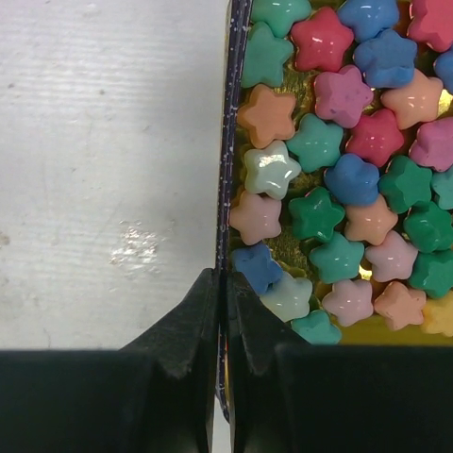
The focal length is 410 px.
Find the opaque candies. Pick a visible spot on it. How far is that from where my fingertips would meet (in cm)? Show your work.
Where the fingertips would meet: pixel (220, 276), depth ≈ 14.9 cm
Opaque candies: pixel (398, 171), depth ≈ 16.7 cm
Ahead = object depth - fingertip depth = 16.7 - 14.9 = 1.8 cm
Right of the fingertips ≈ 7.2 cm
Down from the fingertips ≈ -4.1 cm
Straight-line distance = √(ahead² + right² + down²) = √(1.8² + 7.2² + (-4.1)²) = 8.5 cm
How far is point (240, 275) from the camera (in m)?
0.14
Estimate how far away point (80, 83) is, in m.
0.17
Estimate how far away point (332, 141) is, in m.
0.16
